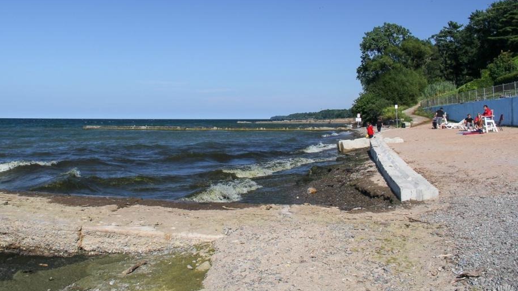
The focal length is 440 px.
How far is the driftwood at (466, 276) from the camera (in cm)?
431.6
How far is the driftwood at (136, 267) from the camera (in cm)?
573.0
